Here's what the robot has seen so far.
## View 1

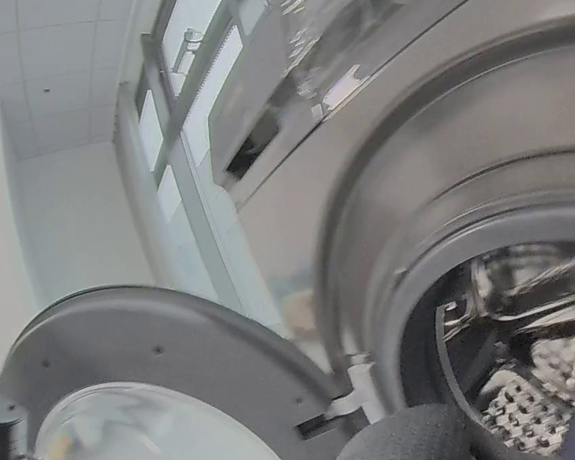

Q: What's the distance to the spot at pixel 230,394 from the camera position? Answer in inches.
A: 11.6 inches
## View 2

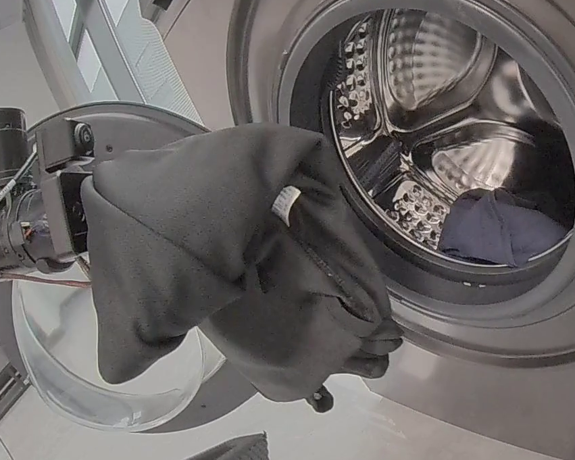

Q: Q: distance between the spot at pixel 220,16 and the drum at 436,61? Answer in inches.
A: 12.9 inches
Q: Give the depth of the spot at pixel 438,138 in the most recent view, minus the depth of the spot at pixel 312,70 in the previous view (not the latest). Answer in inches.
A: 13.7 inches
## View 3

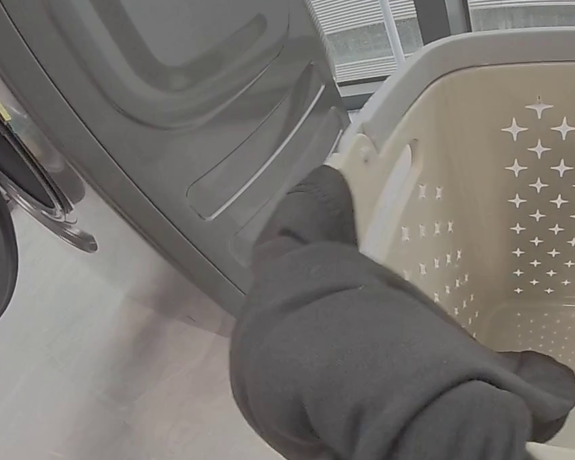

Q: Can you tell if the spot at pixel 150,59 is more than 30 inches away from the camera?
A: No
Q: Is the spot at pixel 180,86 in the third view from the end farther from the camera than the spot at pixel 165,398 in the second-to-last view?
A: Yes
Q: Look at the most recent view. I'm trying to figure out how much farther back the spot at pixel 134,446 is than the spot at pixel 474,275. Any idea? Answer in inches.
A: 10.1 inches
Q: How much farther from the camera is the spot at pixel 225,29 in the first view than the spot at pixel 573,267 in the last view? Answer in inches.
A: 64.1 inches
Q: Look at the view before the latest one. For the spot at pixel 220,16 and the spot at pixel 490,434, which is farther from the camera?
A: The spot at pixel 490,434
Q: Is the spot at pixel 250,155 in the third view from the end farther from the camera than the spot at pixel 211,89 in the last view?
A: No
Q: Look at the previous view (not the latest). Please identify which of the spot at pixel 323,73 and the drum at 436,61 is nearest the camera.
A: The spot at pixel 323,73
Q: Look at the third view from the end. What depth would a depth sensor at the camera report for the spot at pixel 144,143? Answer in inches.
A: 147.9 inches
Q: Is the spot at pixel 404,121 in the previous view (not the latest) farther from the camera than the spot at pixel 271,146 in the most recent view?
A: Yes
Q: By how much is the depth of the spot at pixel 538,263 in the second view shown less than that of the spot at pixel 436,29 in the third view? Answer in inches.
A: 13.5 inches
